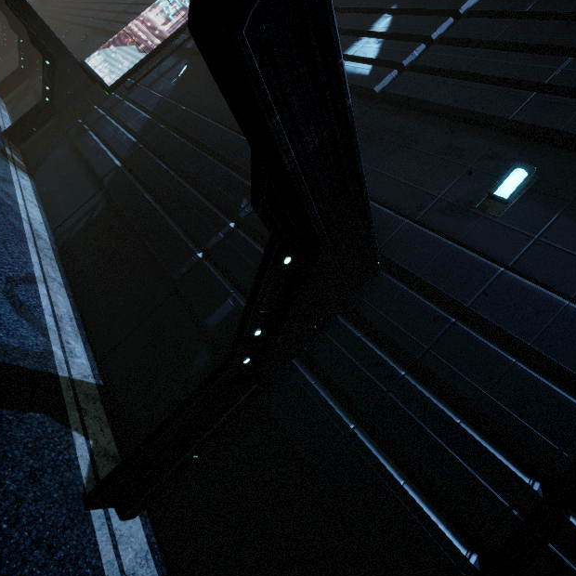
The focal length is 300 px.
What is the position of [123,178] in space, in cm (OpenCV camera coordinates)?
(-495, -326, 898)

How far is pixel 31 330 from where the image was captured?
17.5ft

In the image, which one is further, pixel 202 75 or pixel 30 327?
pixel 202 75

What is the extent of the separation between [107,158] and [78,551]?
10.7m

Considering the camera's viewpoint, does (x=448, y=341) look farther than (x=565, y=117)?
No

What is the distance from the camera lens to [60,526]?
129 inches

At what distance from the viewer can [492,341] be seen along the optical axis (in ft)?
12.2

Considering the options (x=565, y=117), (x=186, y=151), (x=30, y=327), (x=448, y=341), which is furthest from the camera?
(x=186, y=151)

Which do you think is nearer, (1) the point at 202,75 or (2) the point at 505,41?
(2) the point at 505,41

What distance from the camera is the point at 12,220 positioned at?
8.08 metres

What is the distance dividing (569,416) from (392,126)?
567 centimetres

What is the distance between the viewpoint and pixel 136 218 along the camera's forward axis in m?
7.68

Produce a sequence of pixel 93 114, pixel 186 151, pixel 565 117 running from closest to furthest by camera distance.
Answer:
pixel 565 117 < pixel 186 151 < pixel 93 114

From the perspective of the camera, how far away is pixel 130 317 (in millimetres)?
6334

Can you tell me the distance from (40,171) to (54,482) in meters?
13.7

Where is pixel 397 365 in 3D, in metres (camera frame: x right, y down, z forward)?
(1.41, 1.01, 3.84)

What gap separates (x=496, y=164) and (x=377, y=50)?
4.62m

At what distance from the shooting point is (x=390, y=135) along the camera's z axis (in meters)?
6.09

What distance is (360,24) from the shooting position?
26.9 ft

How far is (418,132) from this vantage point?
5.85 m

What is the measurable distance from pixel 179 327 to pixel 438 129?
622 centimetres

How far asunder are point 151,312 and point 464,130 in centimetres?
700

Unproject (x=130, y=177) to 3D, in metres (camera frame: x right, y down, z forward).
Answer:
(-4.67, -3.26, 8.88)
